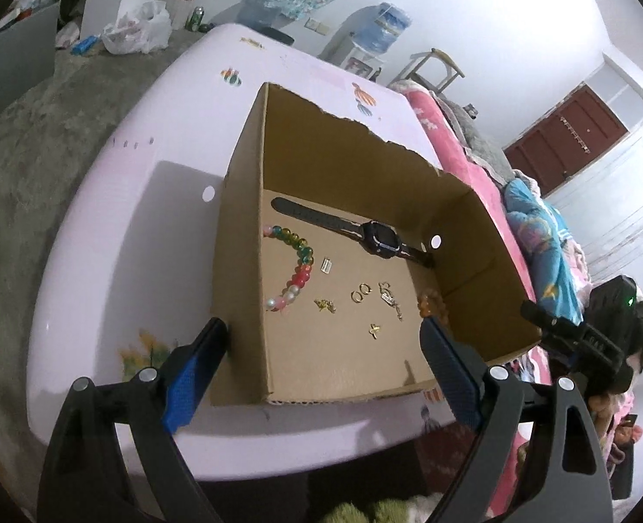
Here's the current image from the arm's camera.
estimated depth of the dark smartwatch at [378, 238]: 29.2 cm
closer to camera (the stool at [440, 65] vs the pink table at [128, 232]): The pink table
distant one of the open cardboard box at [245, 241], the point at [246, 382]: The open cardboard box at [245, 241]
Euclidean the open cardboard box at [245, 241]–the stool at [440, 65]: 236.0 cm
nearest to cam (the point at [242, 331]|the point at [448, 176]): The point at [242, 331]
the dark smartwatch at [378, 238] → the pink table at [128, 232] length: 25.0 cm
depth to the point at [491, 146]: 75.5 cm
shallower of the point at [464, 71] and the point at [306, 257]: The point at [306, 257]
